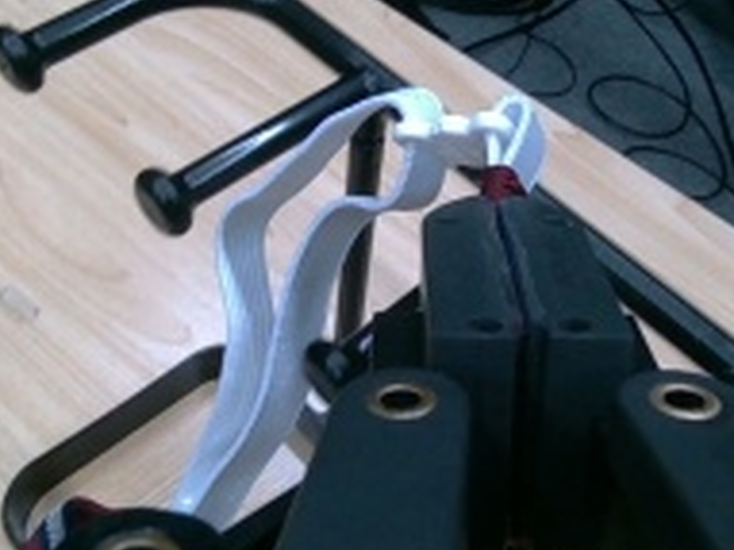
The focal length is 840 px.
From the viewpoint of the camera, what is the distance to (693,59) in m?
1.612

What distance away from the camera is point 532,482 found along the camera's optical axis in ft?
0.267

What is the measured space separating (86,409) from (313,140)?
20.8cm

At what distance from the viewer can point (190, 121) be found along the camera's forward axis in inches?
16.57

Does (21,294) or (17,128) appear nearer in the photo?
(21,294)

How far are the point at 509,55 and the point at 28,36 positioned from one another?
1485 mm

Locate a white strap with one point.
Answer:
(259, 336)

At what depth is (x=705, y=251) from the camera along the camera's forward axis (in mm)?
406

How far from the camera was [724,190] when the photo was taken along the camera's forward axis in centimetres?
140.0

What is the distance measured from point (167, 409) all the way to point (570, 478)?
253mm

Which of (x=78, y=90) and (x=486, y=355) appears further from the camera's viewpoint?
(x=78, y=90)

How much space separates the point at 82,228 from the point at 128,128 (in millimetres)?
65

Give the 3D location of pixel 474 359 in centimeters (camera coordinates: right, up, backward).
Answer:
(1.0, -0.8, -7.9)

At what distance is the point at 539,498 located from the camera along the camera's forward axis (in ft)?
0.265

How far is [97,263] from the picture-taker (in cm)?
36.4

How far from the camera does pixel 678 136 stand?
1.471m

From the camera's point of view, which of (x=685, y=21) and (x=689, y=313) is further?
(x=685, y=21)

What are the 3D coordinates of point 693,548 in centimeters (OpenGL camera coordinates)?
(2.3, -1.9, -5.7)
